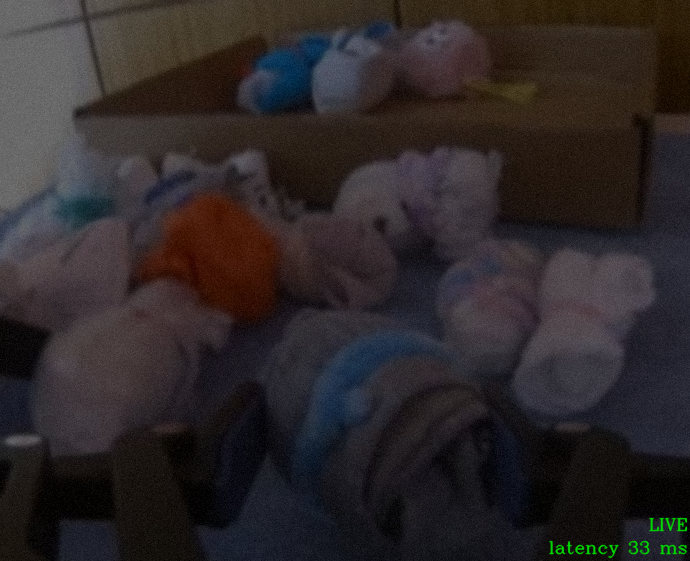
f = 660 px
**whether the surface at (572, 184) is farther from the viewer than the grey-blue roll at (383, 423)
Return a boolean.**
true

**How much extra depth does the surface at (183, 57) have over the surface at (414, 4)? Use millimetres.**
112 mm more distance.

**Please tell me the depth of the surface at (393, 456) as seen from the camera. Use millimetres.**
Estimated at 109 mm.

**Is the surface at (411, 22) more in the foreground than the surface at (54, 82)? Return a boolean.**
true

